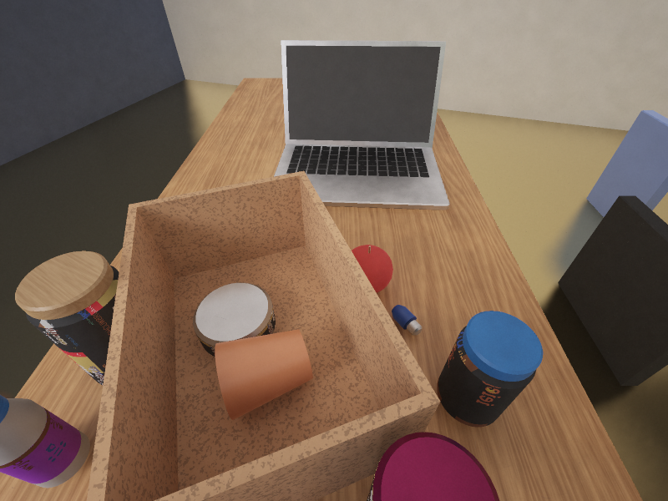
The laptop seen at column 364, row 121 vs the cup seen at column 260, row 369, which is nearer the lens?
cup

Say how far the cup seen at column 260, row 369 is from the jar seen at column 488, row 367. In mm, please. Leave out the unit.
181

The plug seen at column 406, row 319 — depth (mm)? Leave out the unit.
370

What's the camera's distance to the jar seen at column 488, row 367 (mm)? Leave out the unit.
240

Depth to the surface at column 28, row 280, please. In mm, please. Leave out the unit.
266

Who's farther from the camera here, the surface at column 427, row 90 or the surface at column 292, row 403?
surface at column 427, row 90

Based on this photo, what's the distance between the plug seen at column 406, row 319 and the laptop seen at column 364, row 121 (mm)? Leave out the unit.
457

